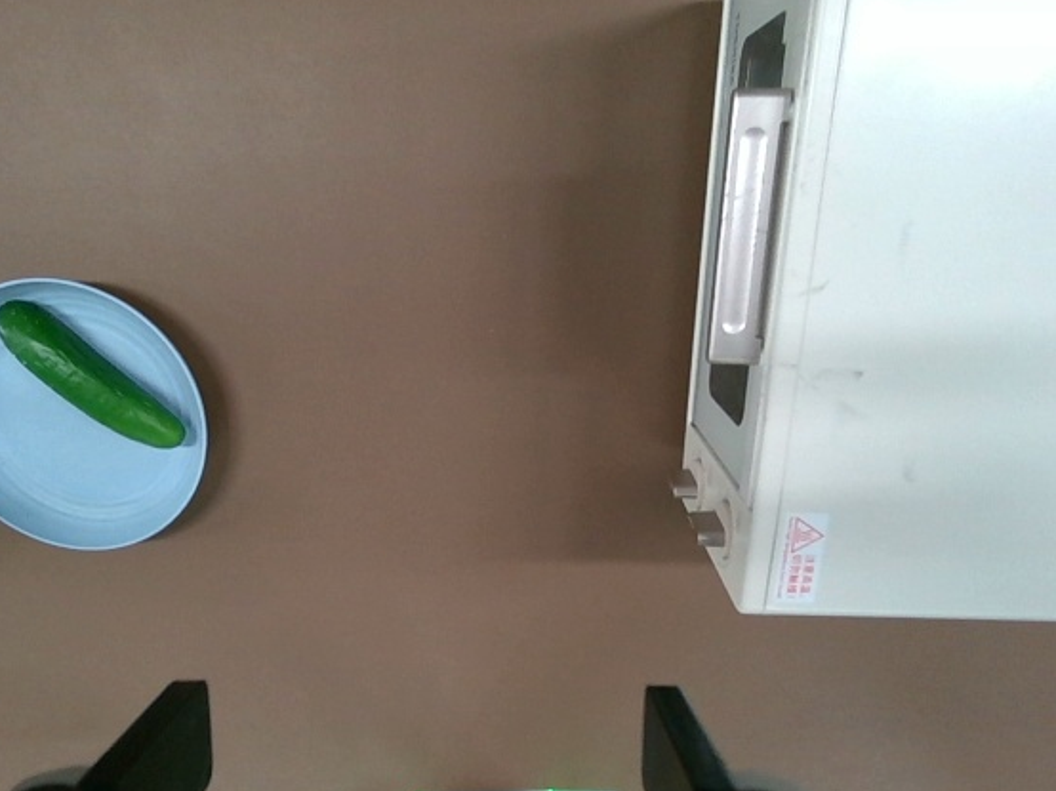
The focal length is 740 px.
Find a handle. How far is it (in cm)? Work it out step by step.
Location: (746, 225)
Opposite edges: (729, 364), (762, 88)
Size in pixels = sqrt((762 - 729)**2 + (364 - 88)**2) = 278 px
Real size ~ 13.4 cm
Distance from the camera = focal length * real size / size in pixels = 740 * 13.4 / 278 = 35.7 cm
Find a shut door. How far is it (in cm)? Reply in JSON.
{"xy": [731, 393], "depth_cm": 44.7}
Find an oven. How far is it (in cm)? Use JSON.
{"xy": [936, 300], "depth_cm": 35.4}
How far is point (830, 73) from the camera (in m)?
0.326
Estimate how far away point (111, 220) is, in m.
0.555
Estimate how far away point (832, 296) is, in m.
0.355
